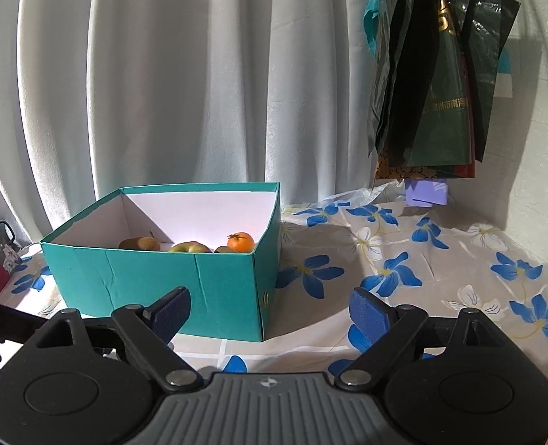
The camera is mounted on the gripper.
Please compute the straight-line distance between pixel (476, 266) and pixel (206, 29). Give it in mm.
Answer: It's about 610 millimeters.
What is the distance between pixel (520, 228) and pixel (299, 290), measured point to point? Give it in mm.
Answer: About 437 millimeters, straight-line.
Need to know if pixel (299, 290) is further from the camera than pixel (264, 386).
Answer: Yes
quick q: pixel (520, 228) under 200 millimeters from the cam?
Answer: No
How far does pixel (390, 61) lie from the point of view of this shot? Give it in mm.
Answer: Close to 320 millimeters.
